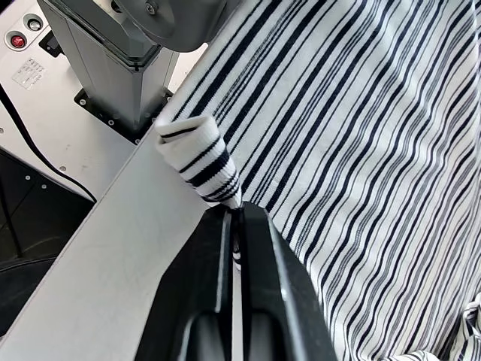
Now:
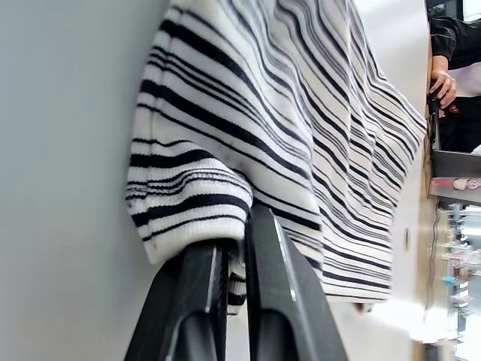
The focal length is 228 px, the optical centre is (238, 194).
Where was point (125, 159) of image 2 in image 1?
moved
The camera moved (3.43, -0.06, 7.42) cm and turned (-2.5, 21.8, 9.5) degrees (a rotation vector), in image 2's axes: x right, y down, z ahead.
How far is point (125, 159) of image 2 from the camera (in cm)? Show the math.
In image 1: it moved, so can't triangulate
Depth ≈ 7.1 cm
